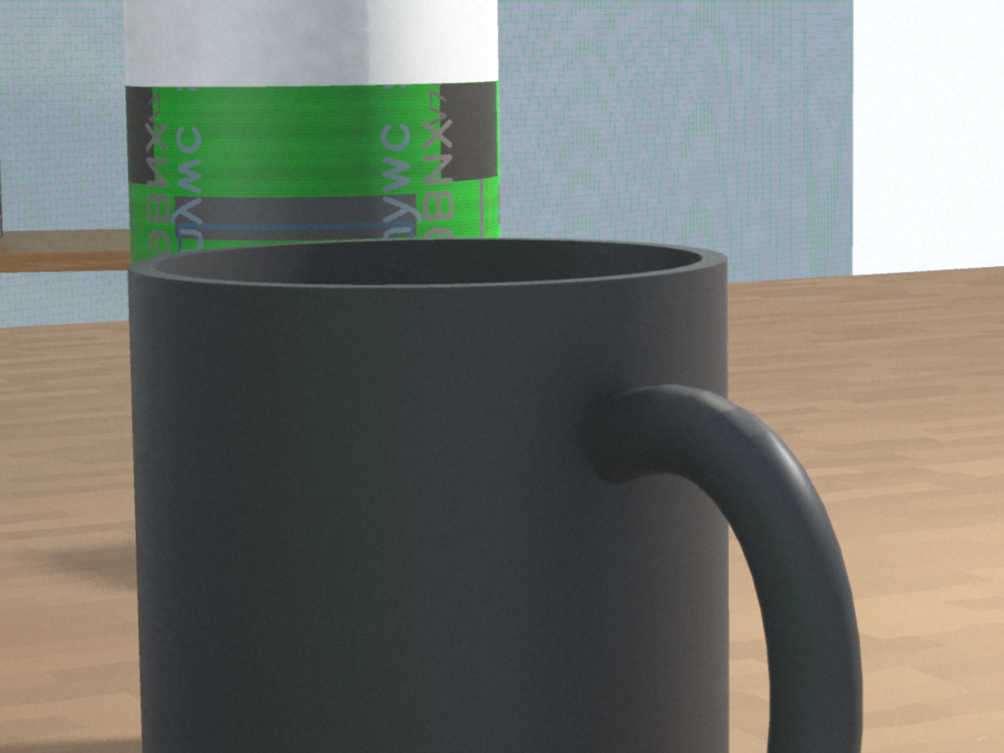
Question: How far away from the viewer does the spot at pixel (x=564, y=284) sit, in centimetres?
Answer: 30.6

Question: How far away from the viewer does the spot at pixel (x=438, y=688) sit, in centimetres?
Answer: 30.8

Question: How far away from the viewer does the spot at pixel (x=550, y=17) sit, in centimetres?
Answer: 470.2

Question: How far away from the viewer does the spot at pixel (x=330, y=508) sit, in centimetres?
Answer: 30.7

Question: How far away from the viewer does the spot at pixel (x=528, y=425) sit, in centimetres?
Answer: 30.6

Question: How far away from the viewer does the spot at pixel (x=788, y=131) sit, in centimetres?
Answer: 526.5

